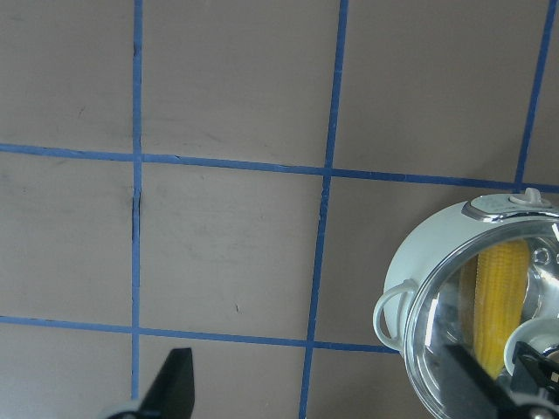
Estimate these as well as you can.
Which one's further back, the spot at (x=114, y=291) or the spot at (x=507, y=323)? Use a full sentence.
Of the spot at (x=114, y=291) and the spot at (x=507, y=323), the more remote from the camera is the spot at (x=114, y=291).

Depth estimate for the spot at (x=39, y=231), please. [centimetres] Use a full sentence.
The estimated depth of the spot at (x=39, y=231) from the camera is 53 cm.

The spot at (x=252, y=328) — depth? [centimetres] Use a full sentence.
The spot at (x=252, y=328) has a depth from the camera of 55 cm.

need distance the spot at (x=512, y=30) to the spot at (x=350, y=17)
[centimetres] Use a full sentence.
The spot at (x=512, y=30) and the spot at (x=350, y=17) sit about 19 cm from each other.

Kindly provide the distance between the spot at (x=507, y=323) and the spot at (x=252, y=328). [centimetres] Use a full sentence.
Taking depth into account, the spot at (x=507, y=323) and the spot at (x=252, y=328) are 31 cm apart.

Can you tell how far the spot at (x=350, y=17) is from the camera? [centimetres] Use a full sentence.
The distance from the camera to the spot at (x=350, y=17) is 47 cm.

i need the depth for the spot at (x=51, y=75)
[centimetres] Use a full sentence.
In this image, the depth of the spot at (x=51, y=75) is roughly 49 cm.

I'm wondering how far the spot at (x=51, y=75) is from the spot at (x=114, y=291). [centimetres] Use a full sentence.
The estimated distance from the spot at (x=51, y=75) to the spot at (x=114, y=291) is 28 cm.

